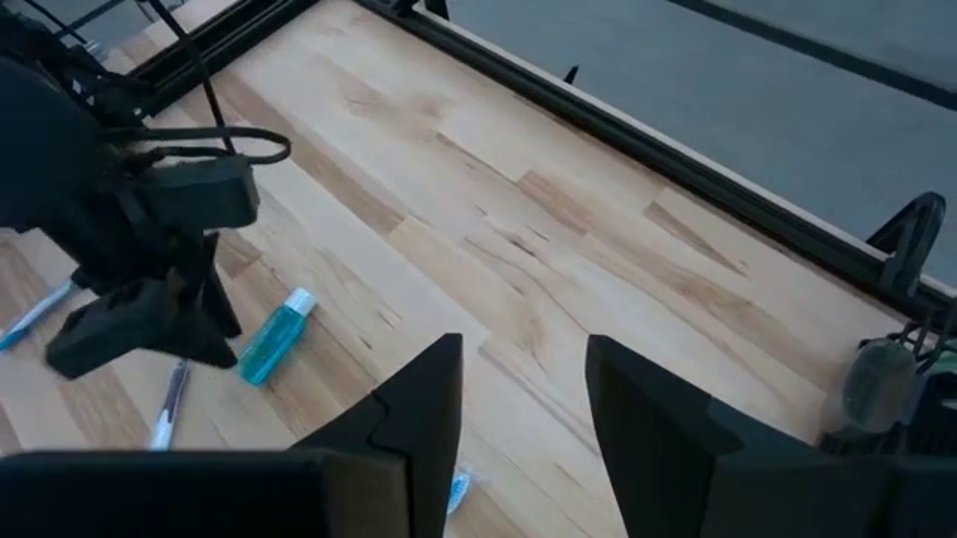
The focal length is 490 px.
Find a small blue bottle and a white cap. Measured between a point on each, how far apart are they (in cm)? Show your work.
Small blue bottle: pixel (277, 335), depth ≈ 42.5 cm
White cap: pixel (301, 301), depth ≈ 43.8 cm
Offset in the image plane ≈ 3.4 cm
Depth offset = 43.8 − 42.5 = 1.3 cm
Distance = √(offset in the image plane² + depth offset²) = √(3.4² + 1.3²) = 3.6 cm
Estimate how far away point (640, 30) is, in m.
1.763
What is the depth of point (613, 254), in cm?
44.0
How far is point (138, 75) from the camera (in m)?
0.619
